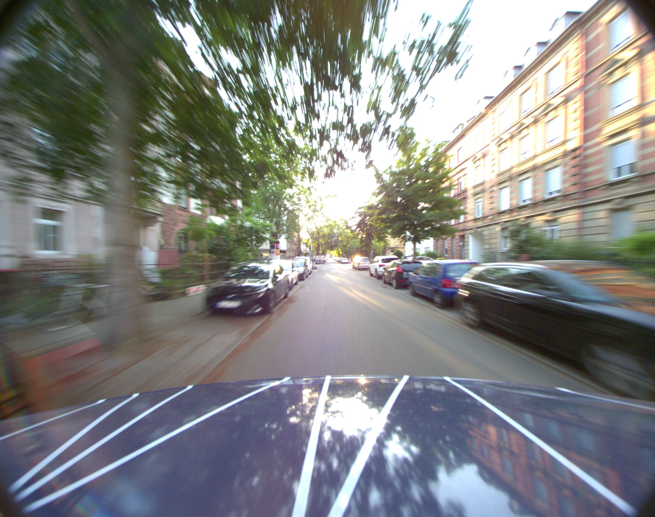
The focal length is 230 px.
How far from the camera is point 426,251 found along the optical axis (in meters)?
31.5

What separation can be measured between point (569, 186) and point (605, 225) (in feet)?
10.8

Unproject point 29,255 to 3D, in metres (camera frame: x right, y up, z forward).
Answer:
(-11.37, 0.21, 8.75)

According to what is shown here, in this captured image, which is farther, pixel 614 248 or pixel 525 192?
pixel 525 192

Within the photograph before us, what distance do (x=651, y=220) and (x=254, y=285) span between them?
1826 centimetres

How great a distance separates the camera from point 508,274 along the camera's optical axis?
422cm

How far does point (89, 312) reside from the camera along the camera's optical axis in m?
3.52

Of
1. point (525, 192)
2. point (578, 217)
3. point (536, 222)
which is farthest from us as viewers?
point (525, 192)

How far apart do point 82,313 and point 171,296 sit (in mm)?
5302

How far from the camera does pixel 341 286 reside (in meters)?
13.6

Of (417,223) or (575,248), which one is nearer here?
(575,248)

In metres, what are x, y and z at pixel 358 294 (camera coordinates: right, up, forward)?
(1.38, -1.54, 10.65)

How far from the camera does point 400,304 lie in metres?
8.35

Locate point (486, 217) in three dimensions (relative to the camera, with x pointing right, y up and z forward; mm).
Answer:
(15505, 4254, 22576)

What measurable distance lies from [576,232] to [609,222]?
1523 millimetres

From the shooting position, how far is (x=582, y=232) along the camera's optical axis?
45.9 feet

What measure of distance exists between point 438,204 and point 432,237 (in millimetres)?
1838

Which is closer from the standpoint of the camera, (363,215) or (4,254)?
(4,254)

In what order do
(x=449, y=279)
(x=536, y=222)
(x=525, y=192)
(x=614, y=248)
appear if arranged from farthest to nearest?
(x=525, y=192) > (x=536, y=222) > (x=614, y=248) > (x=449, y=279)

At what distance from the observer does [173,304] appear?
8.14 metres

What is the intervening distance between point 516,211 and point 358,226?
1751cm

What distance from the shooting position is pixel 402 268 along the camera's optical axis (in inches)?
438

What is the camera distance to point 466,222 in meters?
26.0
